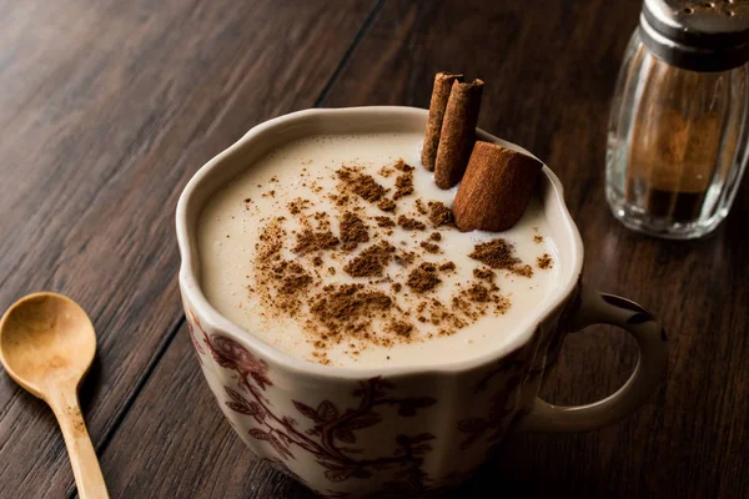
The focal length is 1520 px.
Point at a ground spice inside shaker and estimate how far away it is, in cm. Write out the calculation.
Position in the image: (672, 162)
Edges: (659, 216), (683, 115)
Apparent span = √((683 − 659)² + (216 − 115)²) = 104 px
Physical span ≈ 3.0 cm
Depth = focal length × physical span ÷ apparent span = 1520 × 3.0 ÷ 104 = 43.8 cm
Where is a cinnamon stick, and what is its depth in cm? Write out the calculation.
Position in the image: (457, 132)
Edges: (445, 187), (474, 80)
Apparent span = √((474 − 445)² + (187 − 80)²) = 111 px
Physical span ≈ 2.8 cm
Depth = focal length × physical span ÷ apparent span = 1520 × 2.8 ÷ 111 = 38.3 cm
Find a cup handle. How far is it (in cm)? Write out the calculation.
Position in the image: (633, 386)
Edges: (566, 432), (648, 311)
Apparent span = √((648 − 566)² + (432 − 311)²) = 146 px
Physical span ≈ 3.5 cm
Depth = focal length × physical span ÷ apparent span = 1520 × 3.5 ÷ 146 = 36.4 cm
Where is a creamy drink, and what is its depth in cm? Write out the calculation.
Position in the image: (366, 258)
Edges: (199, 226), (551, 293)
Apparent span = √((551 − 199)² + (293 − 226)²) = 358 px
Physical span ≈ 8.5 cm
Depth = focal length × physical span ÷ apparent span = 1520 × 8.5 ÷ 358 = 36.1 cm
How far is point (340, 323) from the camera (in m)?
0.344
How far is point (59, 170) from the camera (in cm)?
46.2
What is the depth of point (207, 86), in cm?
49.3
